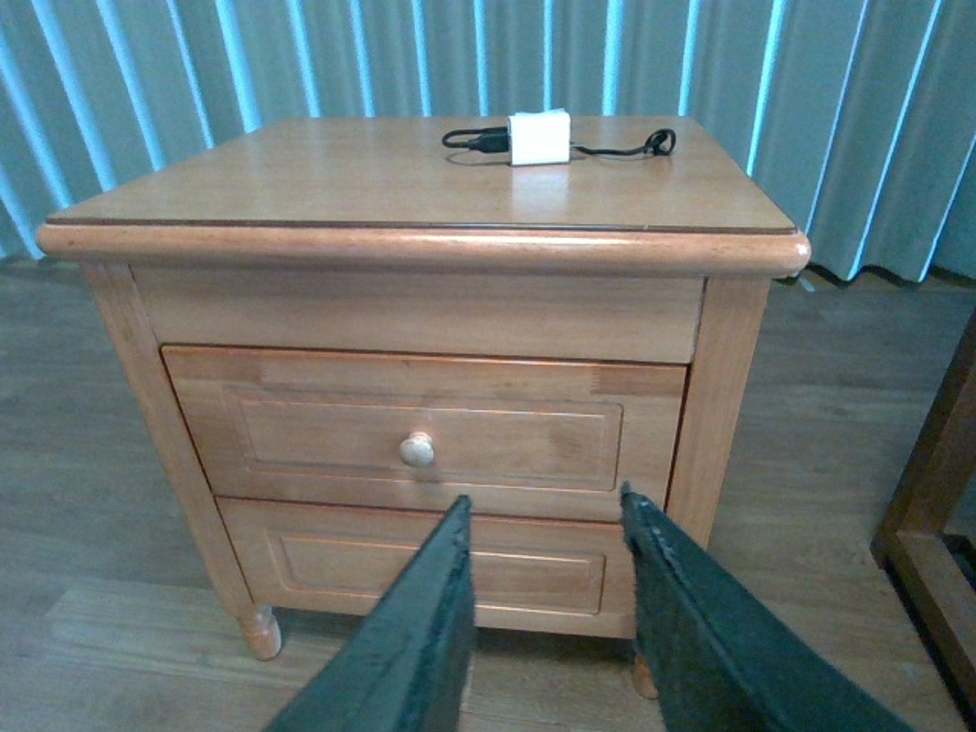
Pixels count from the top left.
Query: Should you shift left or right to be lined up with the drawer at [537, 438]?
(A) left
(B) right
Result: (B) right
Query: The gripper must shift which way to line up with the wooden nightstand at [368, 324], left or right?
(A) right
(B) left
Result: (B) left
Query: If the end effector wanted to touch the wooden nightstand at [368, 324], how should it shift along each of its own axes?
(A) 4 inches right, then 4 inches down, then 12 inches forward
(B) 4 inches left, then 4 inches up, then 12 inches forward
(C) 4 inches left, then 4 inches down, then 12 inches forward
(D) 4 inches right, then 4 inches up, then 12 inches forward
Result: (C) 4 inches left, then 4 inches down, then 12 inches forward
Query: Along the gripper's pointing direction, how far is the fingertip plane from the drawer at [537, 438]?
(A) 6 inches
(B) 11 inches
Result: (B) 11 inches
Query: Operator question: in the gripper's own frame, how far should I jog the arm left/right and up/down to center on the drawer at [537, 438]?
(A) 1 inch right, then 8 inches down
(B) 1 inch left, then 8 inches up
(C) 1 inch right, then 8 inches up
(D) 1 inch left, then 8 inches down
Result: (A) 1 inch right, then 8 inches down
